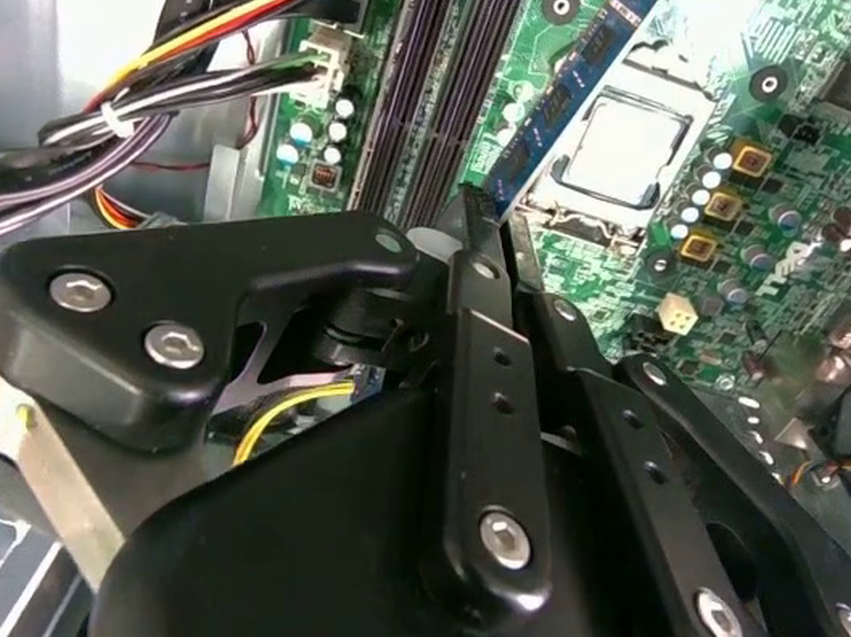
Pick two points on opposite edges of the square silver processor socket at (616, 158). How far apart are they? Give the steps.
Real span: about 5.7 cm
Edges: (581, 219), (664, 76)
Span in pixels = sqrt((664 - 581)^2 + (219 - 76)^2) = 165 px
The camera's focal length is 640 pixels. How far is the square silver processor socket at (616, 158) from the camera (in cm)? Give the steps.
Distance = focal length * real span / span in pixels = 640 * 5.7 / 165 = 22.1 cm
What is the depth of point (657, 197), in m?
0.23
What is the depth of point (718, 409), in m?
0.28
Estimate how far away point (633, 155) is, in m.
0.22
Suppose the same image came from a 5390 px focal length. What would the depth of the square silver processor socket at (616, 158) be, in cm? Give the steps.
Distance = focal length * real span / span in pixels = 5390 * 5.7 / 165 = 186.2 cm
